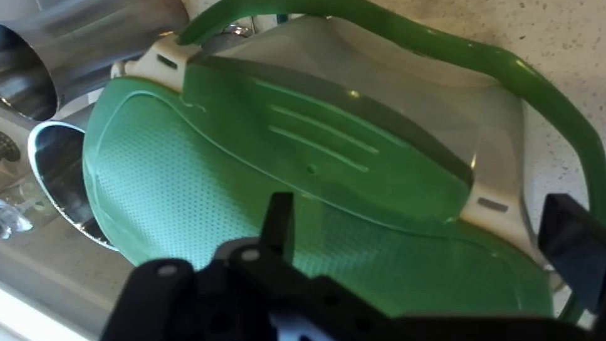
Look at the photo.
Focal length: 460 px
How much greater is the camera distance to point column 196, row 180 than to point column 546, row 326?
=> 0.102 m.
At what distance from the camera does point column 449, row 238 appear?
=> 0.165 m.
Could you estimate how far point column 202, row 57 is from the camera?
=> 0.181 m.
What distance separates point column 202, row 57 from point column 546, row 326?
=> 0.147 m.
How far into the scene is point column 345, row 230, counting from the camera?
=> 0.175 m.
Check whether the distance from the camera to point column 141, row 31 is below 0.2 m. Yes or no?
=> No.
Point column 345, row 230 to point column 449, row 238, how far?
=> 0.038 m.
